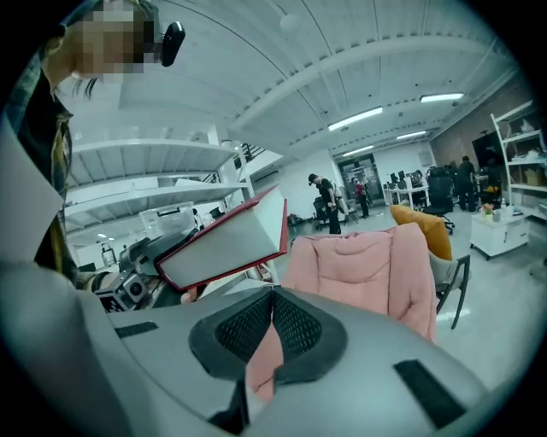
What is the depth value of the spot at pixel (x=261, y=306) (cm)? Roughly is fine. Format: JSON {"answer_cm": 9}
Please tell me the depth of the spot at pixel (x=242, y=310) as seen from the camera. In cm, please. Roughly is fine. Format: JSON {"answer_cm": 7}
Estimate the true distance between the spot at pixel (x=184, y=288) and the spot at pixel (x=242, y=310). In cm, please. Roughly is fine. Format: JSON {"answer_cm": 14}
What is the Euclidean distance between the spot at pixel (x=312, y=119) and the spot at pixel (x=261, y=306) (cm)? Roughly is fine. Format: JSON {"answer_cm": 360}
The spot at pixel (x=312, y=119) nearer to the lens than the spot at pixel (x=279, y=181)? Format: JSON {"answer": true}
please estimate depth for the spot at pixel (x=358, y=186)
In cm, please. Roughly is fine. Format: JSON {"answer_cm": 411}
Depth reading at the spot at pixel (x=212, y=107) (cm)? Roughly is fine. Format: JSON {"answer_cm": 155}
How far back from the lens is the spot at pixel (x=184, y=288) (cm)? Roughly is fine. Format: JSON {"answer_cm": 15}
